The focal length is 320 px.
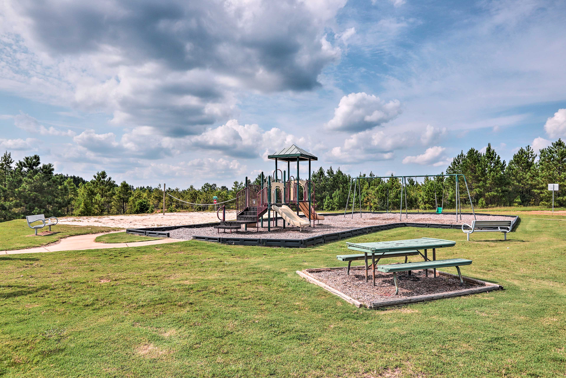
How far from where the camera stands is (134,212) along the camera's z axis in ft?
132

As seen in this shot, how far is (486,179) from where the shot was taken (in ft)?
133

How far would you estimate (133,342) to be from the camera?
12.0 ft

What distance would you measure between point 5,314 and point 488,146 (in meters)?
49.4

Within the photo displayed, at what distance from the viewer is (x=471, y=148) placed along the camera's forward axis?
140 feet

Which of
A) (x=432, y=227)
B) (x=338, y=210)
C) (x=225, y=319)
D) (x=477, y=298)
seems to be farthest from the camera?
(x=338, y=210)

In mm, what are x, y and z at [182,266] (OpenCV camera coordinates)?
(-2367, 1829, 7547)

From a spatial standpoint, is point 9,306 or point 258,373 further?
point 9,306

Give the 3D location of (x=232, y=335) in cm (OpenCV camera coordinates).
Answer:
(-60, 173, 379)

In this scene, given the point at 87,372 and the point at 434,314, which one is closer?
the point at 87,372

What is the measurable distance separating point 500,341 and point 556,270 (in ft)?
15.7

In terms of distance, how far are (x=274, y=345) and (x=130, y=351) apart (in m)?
1.55

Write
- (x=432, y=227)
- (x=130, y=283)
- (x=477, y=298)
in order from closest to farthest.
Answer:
1. (x=477, y=298)
2. (x=130, y=283)
3. (x=432, y=227)

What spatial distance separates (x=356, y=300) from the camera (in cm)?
491

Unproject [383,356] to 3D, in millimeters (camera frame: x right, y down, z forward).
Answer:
(1036, 1725, 3318)

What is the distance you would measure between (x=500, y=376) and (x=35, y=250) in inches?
471

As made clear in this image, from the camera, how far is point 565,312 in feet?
14.6

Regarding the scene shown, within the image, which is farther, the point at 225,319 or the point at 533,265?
the point at 533,265

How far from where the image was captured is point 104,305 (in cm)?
479

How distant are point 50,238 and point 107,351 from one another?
37.7 feet

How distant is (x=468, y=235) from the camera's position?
12.3m

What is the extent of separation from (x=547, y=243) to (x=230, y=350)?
12.0 metres

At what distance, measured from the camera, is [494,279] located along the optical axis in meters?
6.19
